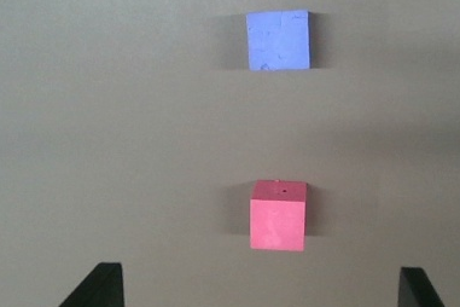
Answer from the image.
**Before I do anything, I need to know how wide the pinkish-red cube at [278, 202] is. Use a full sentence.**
To grasp the pinkish-red cube at [278, 202], the gripper must open about 6.1 centimeters.

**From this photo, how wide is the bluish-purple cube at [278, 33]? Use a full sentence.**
The bluish-purple cube at [278, 33] is approximately 6.1 centimeters in width.

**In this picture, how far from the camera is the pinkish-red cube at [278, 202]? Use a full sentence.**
Looking through the camera, the pinkish-red cube at [278, 202] is about 51.2 centimeters away.

